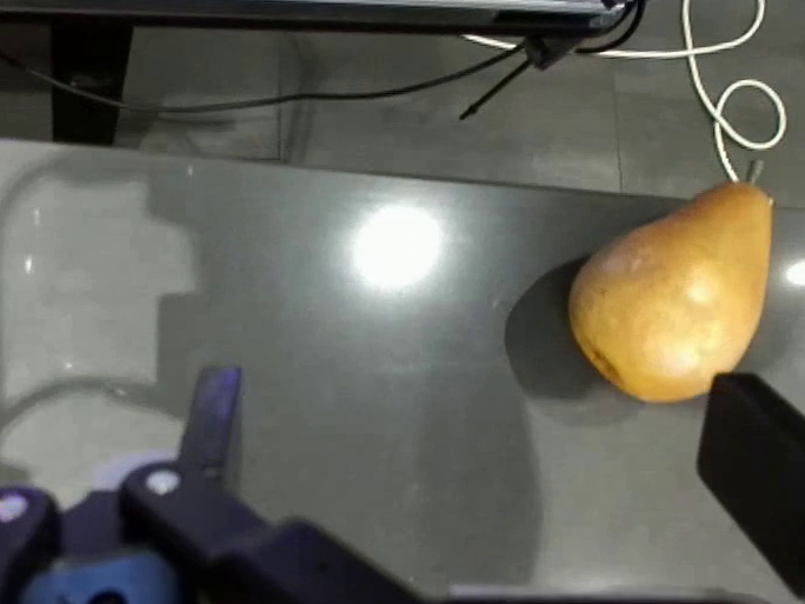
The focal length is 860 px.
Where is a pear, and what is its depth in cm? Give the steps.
Location: (670, 293)
Opposite edges: (585, 356), (771, 257)
Span in the image = sqrt((771 - 585)^2 + (356 - 257)^2) = 211 px
True span ≈ 7.9 cm
Distance = focal length * true span / span in the image = 860 * 7.9 / 211 = 32.2 cm
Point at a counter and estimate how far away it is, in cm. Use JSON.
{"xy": [293, 359], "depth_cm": 32.7}
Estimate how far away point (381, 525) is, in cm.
32.6
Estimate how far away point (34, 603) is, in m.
0.10
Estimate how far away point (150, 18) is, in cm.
43.9
